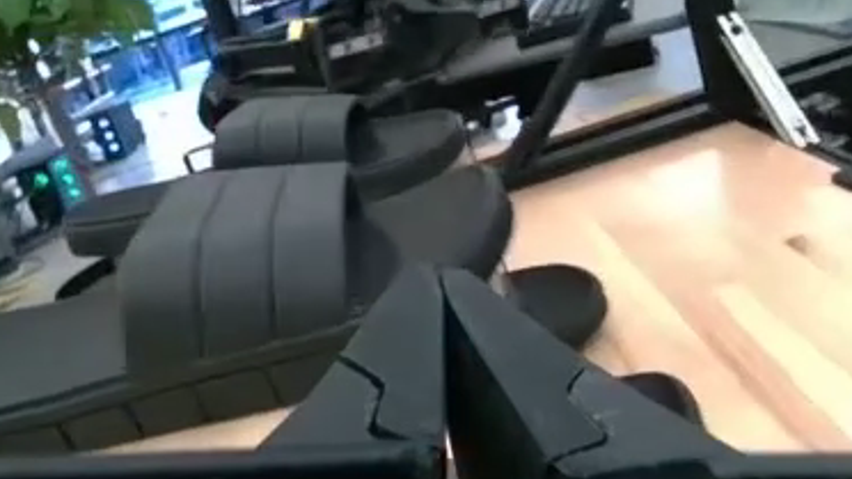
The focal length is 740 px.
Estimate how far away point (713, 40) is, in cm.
70.6
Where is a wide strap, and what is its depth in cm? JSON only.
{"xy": [234, 267], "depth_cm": 23.3}
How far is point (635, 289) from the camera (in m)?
0.495
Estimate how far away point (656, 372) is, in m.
0.384
